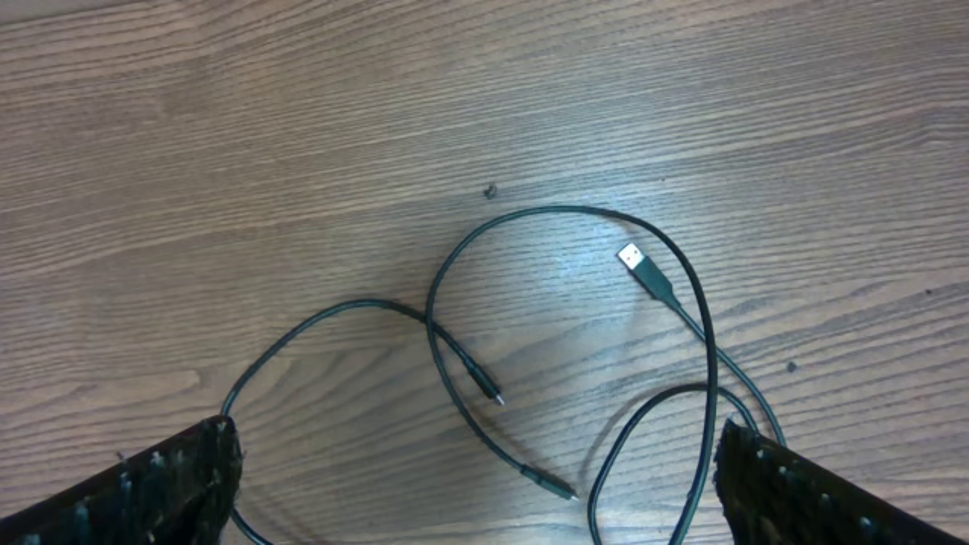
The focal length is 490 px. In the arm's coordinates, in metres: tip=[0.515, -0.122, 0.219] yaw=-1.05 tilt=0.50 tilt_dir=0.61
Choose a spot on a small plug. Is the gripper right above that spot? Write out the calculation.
Small plug: at (542, 479)
Where the gripper would land: (499, 339)
Gap right in the picture ≈ 0.029 m
Gap up in the picture ≈ -0.087 m
Picture right, in the arm's axes = (cos(yaw), sin(yaw)) = (cos(-1.05), sin(-1.05)) = (0.498, -0.867)
Picture up, in the arm's axes = (-sin(yaw), cos(yaw)) = (0.867, 0.498)
Move = gap right × picture right + gap up × picture up = 0.029 × (0.498, -0.867) + (-0.087) × (0.867, 0.498) = (-0.061, -0.068) m
Goal = tip + move = (0.515, -0.122) + (-0.061, -0.068) = (0.454, -0.190) m
Distance to move = √((-0.061)² + (-0.068)²) = 0.091 m
Lined up (within 0.02 m)? 0.091 ≥ 0.02, so no
